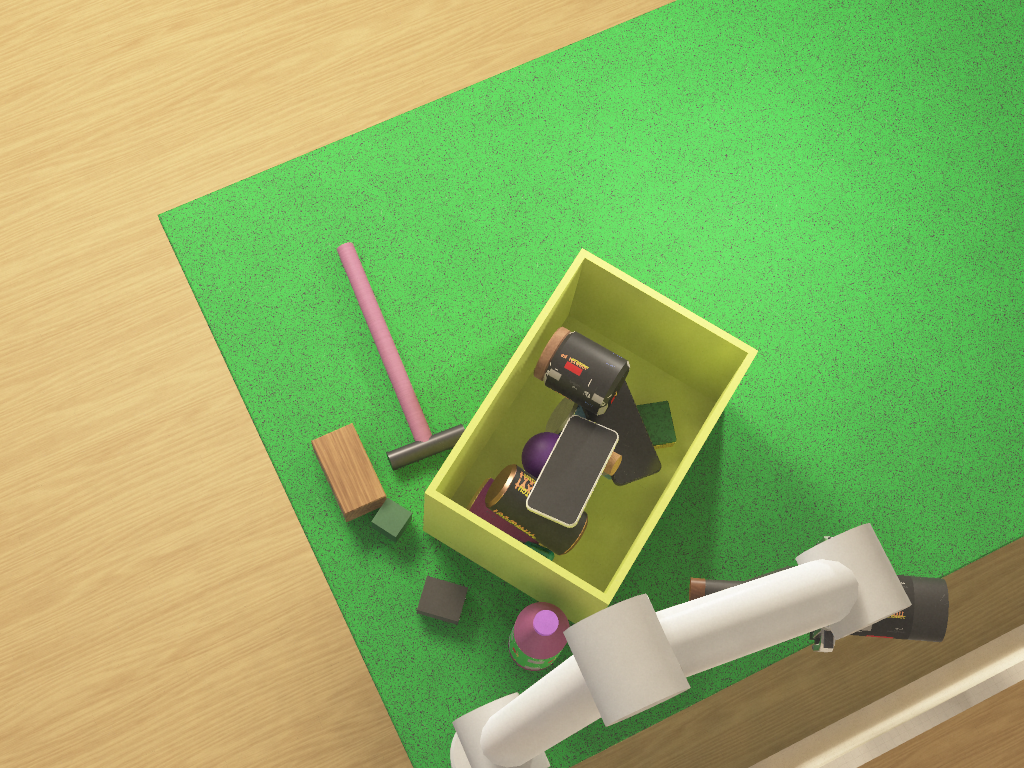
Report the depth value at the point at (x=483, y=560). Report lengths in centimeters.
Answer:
208 cm
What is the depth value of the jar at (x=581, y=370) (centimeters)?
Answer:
199 cm
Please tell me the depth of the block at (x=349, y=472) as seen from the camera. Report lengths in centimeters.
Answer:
210 cm
